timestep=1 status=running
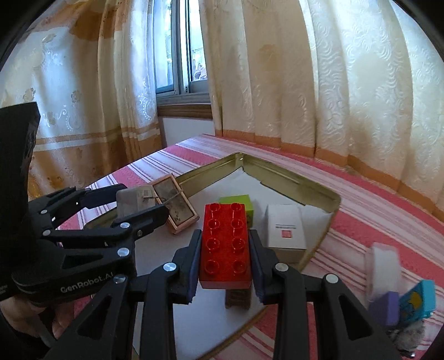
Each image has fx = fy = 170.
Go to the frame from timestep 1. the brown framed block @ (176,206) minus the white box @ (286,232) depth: 3.9 cm
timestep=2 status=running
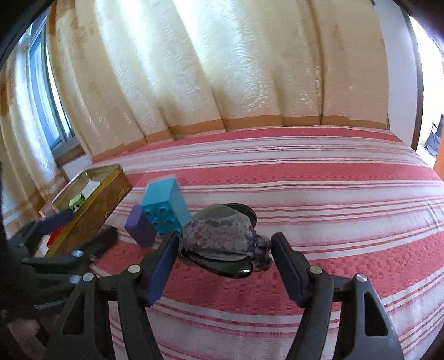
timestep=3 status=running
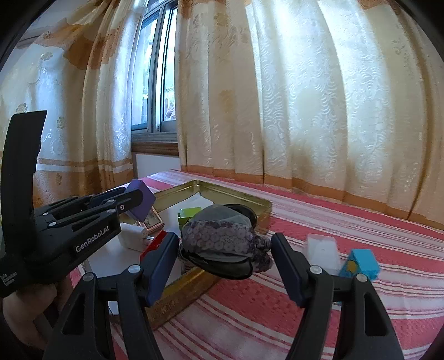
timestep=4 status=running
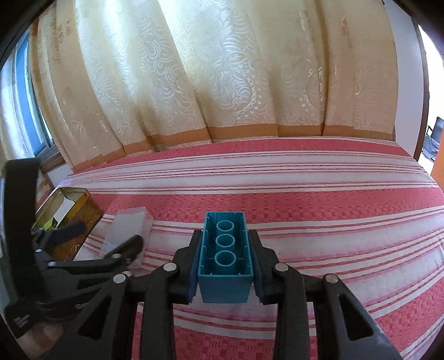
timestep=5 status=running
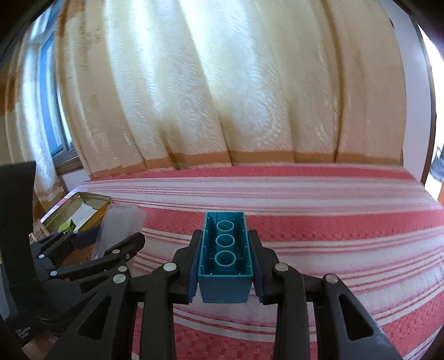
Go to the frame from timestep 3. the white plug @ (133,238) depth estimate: 21.7 cm
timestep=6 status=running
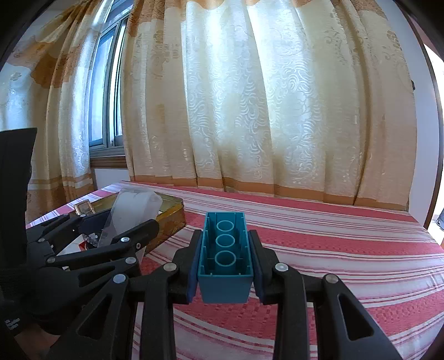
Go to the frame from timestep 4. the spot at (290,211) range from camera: 18.7 cm
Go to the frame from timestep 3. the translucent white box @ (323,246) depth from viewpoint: 21.2 cm
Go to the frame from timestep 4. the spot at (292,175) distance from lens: 24.0 cm
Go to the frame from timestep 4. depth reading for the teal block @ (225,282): 8.6 cm
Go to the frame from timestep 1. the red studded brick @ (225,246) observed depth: 10.3 cm
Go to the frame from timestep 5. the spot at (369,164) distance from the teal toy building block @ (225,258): 44.7 cm
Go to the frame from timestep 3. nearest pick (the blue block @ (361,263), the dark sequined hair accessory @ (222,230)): the dark sequined hair accessory
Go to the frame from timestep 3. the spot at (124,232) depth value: 21.7 cm
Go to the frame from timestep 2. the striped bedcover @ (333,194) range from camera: 19.1 cm
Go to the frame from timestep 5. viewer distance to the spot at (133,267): 18.6 cm
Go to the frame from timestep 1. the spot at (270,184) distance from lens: 28.1 cm
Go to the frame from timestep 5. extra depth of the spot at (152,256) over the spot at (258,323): 8.6 cm
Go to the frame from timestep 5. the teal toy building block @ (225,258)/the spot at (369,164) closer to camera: the teal toy building block @ (225,258)
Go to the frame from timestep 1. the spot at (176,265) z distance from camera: 7.6 cm
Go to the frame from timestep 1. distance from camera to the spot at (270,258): 8.3 cm
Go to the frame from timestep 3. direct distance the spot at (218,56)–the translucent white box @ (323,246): 57.3 cm
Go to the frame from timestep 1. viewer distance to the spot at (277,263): 7.7 cm
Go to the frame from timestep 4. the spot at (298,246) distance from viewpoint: 15.1 cm
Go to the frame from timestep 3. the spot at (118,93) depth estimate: 66.8 cm
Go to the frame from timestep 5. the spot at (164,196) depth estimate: 33.4 cm
